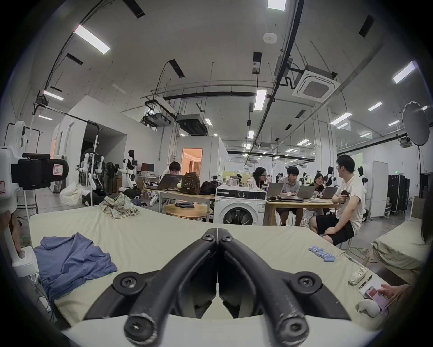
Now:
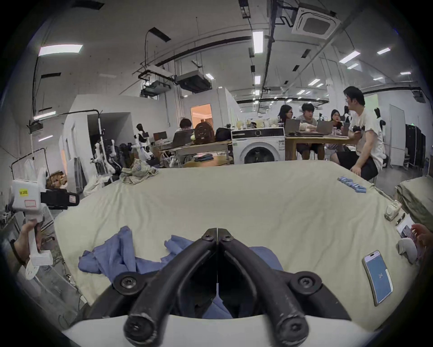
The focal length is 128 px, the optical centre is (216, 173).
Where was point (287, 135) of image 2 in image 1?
[268, 199]
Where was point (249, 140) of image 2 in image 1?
[231, 200]
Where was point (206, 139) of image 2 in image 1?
[191, 190]
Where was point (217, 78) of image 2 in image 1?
[215, 125]
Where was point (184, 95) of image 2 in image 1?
[180, 134]
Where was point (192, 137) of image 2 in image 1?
[178, 184]
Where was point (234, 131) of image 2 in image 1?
[219, 188]
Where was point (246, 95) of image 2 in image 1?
[237, 147]
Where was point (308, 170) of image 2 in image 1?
[282, 238]
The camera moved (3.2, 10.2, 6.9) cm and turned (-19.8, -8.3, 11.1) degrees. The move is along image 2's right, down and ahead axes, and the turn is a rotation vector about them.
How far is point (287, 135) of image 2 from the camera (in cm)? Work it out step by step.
In image 1: (268, 199)
Lens distortion: too large to triangulate
Estimated depth ~ 122.8 cm
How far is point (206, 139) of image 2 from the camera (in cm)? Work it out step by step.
In image 1: (191, 190)
Lens distortion: small
Corrected for the turn = (191, 190) rotated by (19.8, 8.3, -11.1) degrees = (209, 148)
Parallax in y = 148 - 139 = 9 px, too small to triangulate
Estimated depth ~ 146.7 cm
